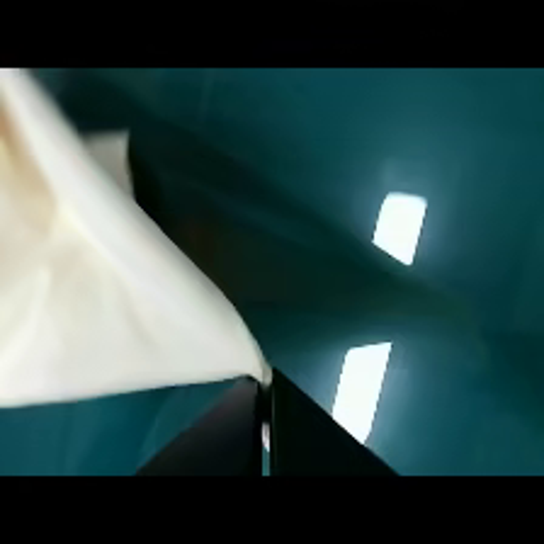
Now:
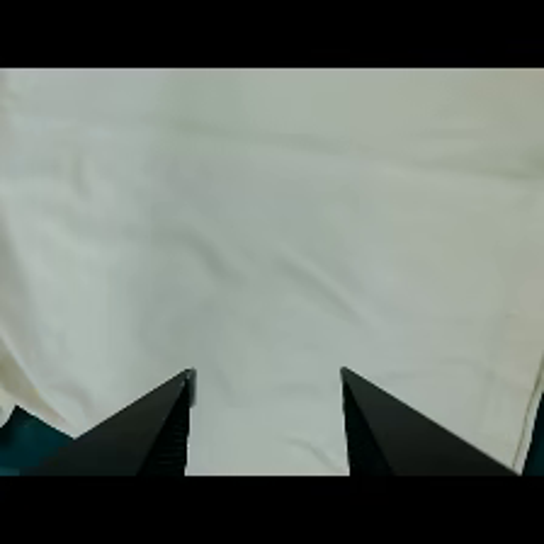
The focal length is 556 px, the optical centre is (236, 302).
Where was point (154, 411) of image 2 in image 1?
on the gripper
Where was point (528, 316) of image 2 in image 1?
out of view
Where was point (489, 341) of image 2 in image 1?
out of view
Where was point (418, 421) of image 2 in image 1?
on the gripper
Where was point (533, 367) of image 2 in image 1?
out of view
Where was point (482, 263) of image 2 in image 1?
out of view
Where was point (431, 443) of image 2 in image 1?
on the gripper
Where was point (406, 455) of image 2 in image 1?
on the gripper
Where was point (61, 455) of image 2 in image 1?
on the gripper
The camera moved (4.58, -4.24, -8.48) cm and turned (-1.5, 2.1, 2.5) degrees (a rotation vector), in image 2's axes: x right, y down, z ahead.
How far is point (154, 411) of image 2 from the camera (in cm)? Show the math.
In image 1: it moves with the camera, so can't triangulate
Estimated depth ≈ 13.2 cm
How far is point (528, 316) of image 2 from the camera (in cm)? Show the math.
In image 1: out of view, so can't triangulate
Estimated depth ≈ 28.1 cm
